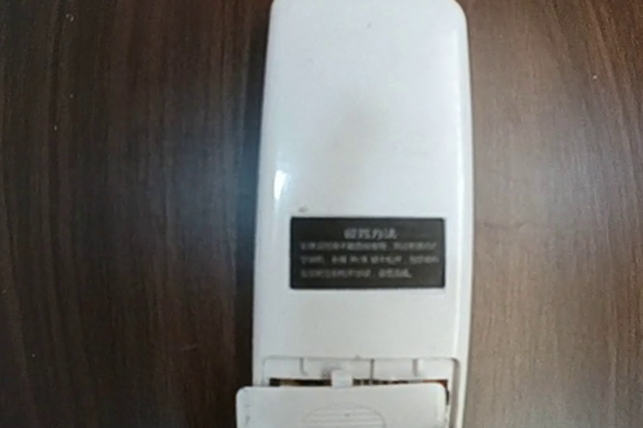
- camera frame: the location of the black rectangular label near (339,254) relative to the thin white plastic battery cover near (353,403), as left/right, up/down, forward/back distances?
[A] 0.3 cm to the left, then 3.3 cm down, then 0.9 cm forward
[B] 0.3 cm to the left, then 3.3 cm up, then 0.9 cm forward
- [B] 0.3 cm to the left, then 3.3 cm up, then 0.9 cm forward
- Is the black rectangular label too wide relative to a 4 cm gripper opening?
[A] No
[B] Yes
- [A] No
